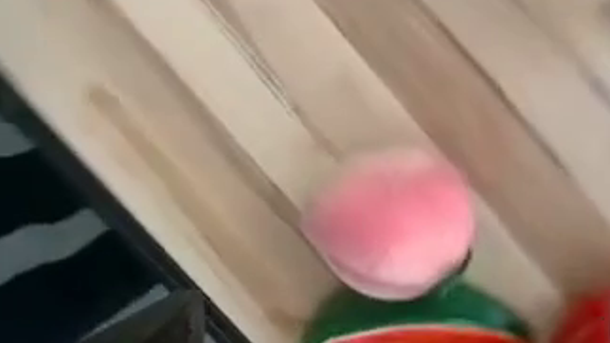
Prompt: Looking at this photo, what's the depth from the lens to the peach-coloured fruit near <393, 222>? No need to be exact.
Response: The camera is 27 centimetres from the peach-coloured fruit near <393, 222>.

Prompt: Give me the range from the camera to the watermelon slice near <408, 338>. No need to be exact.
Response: Its depth is about 33 centimetres.

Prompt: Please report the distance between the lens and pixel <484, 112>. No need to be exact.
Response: Somewhere near 30 centimetres.

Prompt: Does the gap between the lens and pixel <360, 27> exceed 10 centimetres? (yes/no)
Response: Yes.

